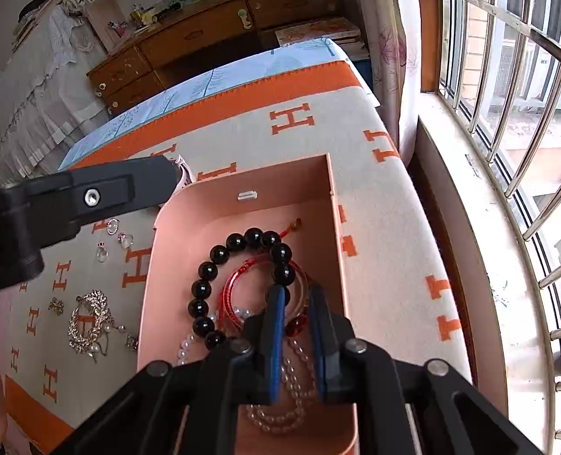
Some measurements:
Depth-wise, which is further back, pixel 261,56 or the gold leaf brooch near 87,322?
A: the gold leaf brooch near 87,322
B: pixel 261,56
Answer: B
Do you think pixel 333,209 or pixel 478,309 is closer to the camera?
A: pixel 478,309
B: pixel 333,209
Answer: B
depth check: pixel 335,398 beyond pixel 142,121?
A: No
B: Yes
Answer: A
